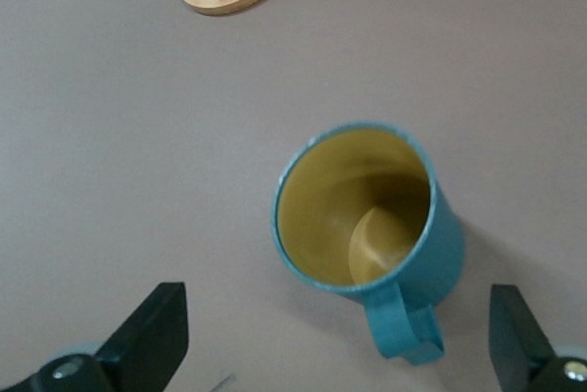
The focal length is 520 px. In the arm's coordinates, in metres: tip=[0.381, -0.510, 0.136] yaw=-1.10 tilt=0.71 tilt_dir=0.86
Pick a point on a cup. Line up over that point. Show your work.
Cup: at (364, 223)
Going straight down, the gripper lands at: (398, 345)
Error right in the picture ≈ -0.039 m
Error up in the picture ≈ 0.084 m
Picture right, in the arm's axes = (cos(yaw), sin(yaw)) = (cos(-1.10), sin(-1.10)) = (0.454, -0.891)
Picture up, in the arm's axes = (-sin(yaw), cos(yaw)) = (0.891, 0.454)
Move = error right × picture right + error up × picture up = -0.039 × (0.454, -0.891) + 0.084 × (0.891, 0.454) = (0.057, 0.073) m
New position = tip + move = (0.381, -0.510) + (0.057, 0.073) = (0.438, -0.437) m
Length of the move = √(0.057² + 0.073²) = 0.093 m
Already lined up (within 0.02 m)? 0.093 ≥ 0.02, so no
